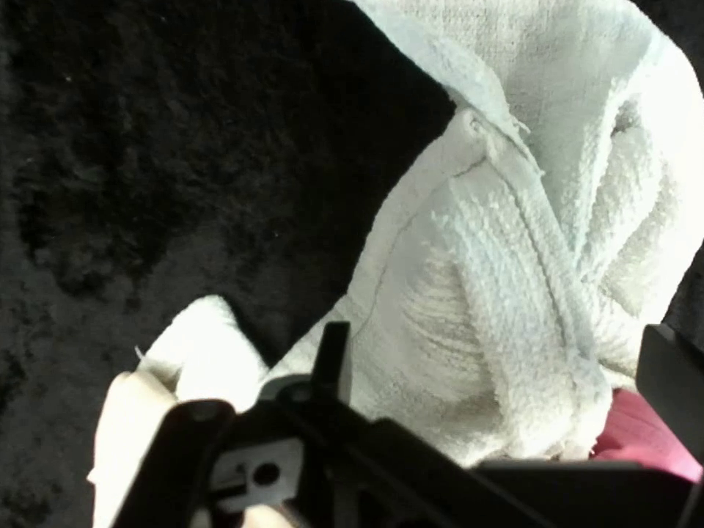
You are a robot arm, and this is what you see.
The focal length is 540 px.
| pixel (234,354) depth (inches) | 8.5 |
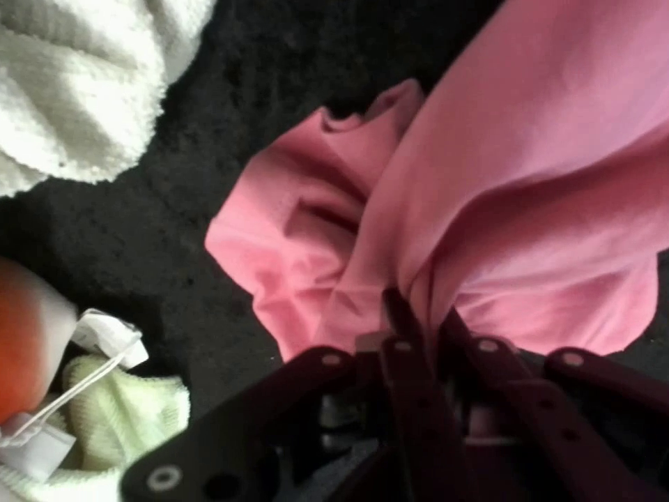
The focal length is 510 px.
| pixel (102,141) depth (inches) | 6.3 |
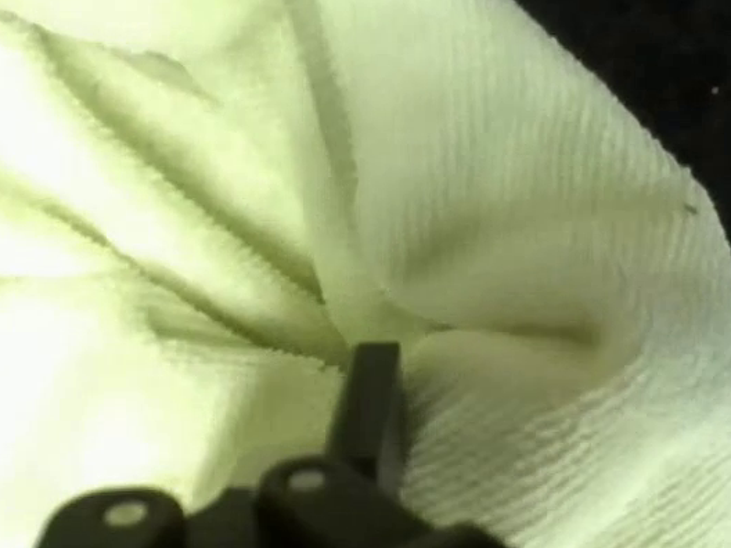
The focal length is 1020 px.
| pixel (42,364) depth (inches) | 7.3 |
